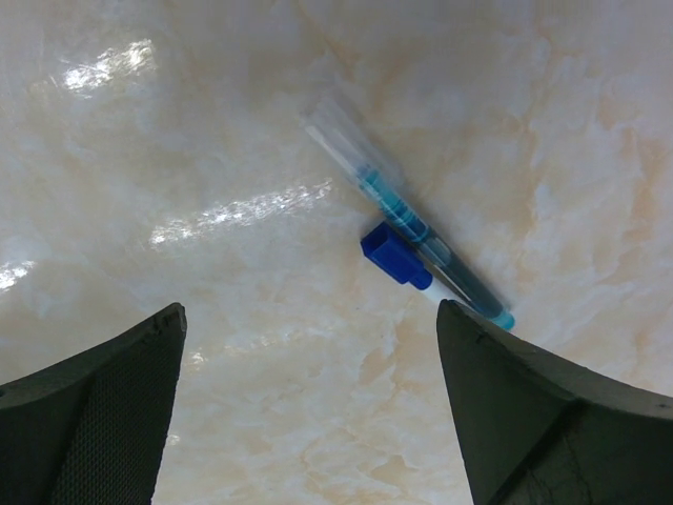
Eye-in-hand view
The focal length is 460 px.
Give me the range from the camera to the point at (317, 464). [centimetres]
29.0

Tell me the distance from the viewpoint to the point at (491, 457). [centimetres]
10.5

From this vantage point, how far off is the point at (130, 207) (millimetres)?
164

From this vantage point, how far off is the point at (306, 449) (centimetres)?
27.7

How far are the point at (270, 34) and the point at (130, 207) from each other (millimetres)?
80

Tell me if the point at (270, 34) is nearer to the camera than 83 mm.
No.

